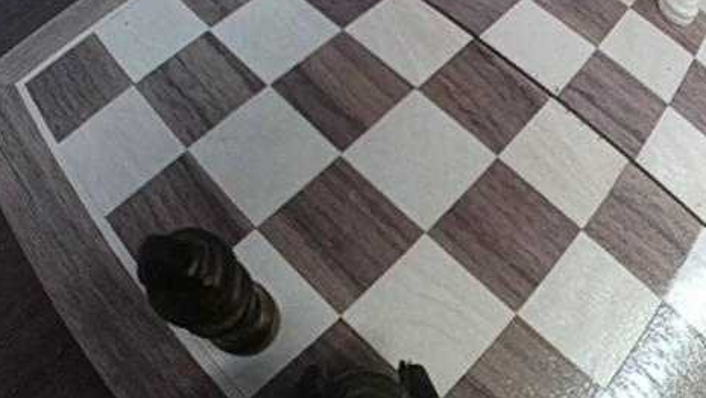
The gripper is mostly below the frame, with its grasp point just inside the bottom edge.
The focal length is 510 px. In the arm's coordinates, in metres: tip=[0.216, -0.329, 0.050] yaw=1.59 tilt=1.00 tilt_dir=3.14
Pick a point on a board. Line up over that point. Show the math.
Board: at (503, 180)
Spot straight below the gripper: (362, 392)
Error right in the image ~ 0.037 m
Error up in the image ~ 0.053 m
Image right, in the arm's axes = (cos(yaw), sin(yaw)) = (cos(1.59), sin(1.59)) = (-0.019, 1.000)
Image up, in the arm's axes = (-sin(yaw), cos(yaw)) = (-1.000, -0.019)
Move = error right * image right + error up * image up = 0.037 * (-0.019, 1.000) + 0.053 * (-1.000, -0.019) = (-0.054, 0.036) m
New position = tip + move = (0.216, -0.329) + (-0.054, 0.036) = (0.162, -0.293) m
Length of the move = sqrt((-0.054)**2 + 0.036**2) = 0.065 m
Lined up to begin with (within 0.02 m)? 0.065 >= 0.02, so no
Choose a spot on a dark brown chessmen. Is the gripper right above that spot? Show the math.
Dark brown chessmen: at (199, 286)
Spot straight below the gripper: (362, 392)
Error right in the image ~ -0.025 m
Error up in the image ~ 0.010 m
Image right, in the arm's axes = (cos(yaw), sin(yaw)) = (cos(1.59), sin(1.59)) = (-0.019, 1.000)
Image up, in the arm's axes = (-sin(yaw), cos(yaw)) = (-1.000, -0.019)
Move = error right * image right + error up * image up = -0.025 * (-0.019, 1.000) + 0.010 * (-1.000, -0.019) = (-0.010, -0.025) m
New position = tip + move = (0.216, -0.329) + (-0.010, -0.025) = (0.206, -0.354) m
Length of the move = sqrt((-0.010)**2 + (-0.025)**2) = 0.027 m
Lined up (within 0.02 m)? 0.027 >= 0.02, so no
